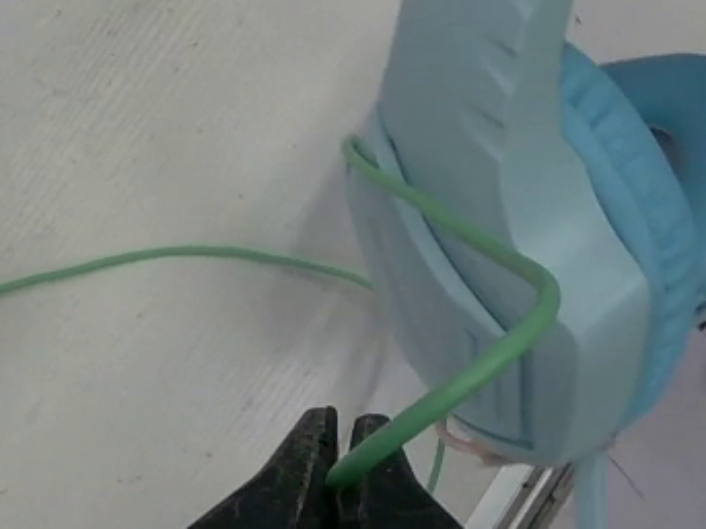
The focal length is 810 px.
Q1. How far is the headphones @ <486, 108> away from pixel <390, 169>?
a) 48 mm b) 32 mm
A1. b

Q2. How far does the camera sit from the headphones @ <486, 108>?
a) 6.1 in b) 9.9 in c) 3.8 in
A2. a

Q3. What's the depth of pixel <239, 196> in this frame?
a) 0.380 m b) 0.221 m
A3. a

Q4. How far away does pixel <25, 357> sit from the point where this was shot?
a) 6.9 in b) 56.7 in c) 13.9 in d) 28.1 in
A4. c

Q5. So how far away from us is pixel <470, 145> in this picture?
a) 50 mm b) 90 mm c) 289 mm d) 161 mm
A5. d

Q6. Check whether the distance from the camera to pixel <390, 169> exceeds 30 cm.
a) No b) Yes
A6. a

